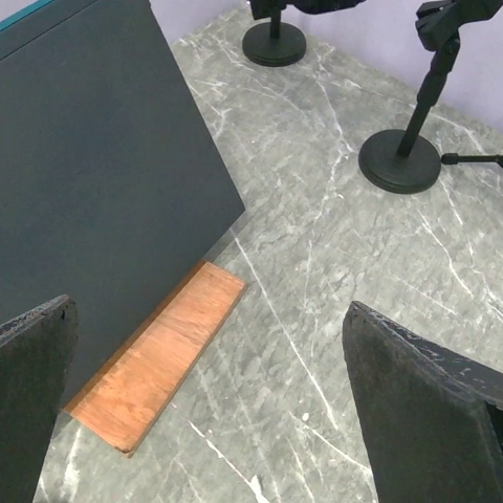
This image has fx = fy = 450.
The sideways direction that takes the gripper away from the dark board near (24, 183) is right.
The way the dark board near (24, 183) must go, vertically in the frame, to land at the wood block near (119, 403) is down.
To place the wood block near (119, 403) at the dark board near (24, 183), the robot would have to move it horizontally to the left in the image.
